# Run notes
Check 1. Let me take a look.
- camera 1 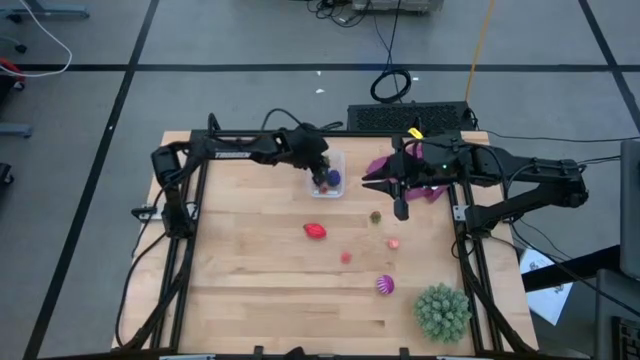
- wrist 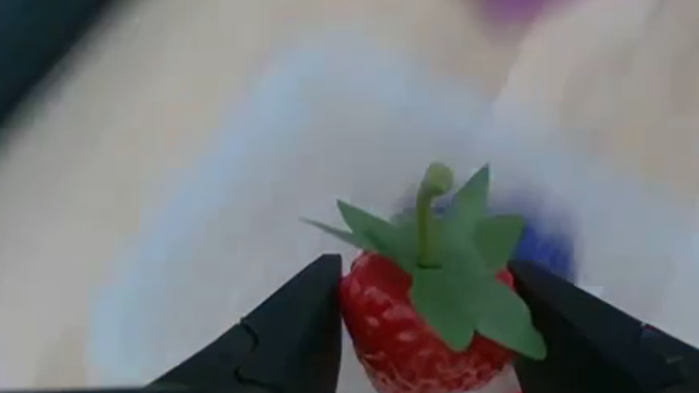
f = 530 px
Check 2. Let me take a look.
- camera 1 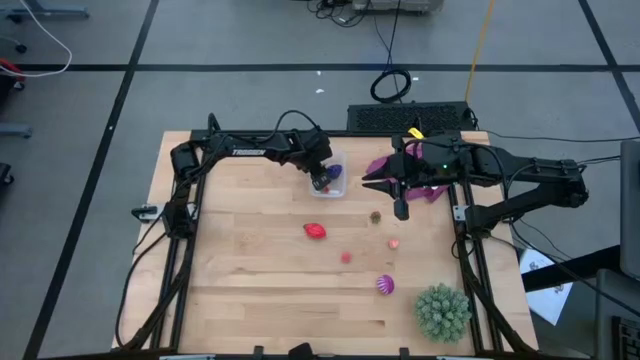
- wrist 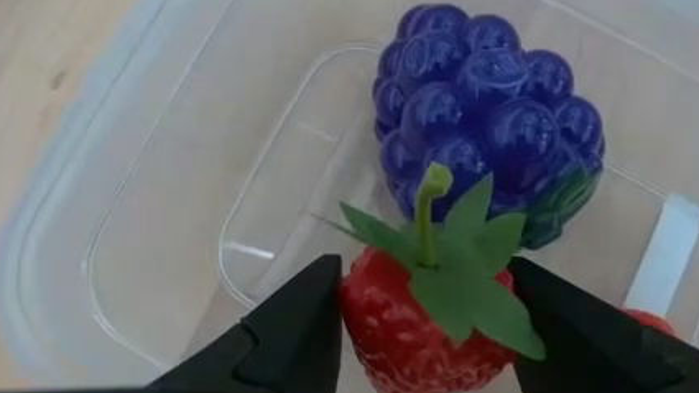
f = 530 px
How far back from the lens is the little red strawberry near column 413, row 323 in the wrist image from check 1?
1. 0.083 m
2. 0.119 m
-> 1.
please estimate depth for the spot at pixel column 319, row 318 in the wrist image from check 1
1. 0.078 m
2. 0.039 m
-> 1.
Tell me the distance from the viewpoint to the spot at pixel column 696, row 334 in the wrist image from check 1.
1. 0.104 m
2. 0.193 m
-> 2.
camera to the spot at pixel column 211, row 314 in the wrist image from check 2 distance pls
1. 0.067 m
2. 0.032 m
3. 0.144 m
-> 3.
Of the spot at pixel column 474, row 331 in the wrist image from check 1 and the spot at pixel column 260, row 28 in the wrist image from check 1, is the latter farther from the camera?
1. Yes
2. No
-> 1.
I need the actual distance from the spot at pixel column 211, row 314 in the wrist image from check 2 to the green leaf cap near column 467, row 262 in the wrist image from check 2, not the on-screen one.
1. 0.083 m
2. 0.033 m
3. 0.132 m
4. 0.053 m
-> 1.
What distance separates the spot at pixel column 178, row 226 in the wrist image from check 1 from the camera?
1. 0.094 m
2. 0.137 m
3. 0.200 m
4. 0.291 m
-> 3.
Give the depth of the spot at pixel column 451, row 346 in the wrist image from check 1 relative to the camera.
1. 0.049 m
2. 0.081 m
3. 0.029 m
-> 2.
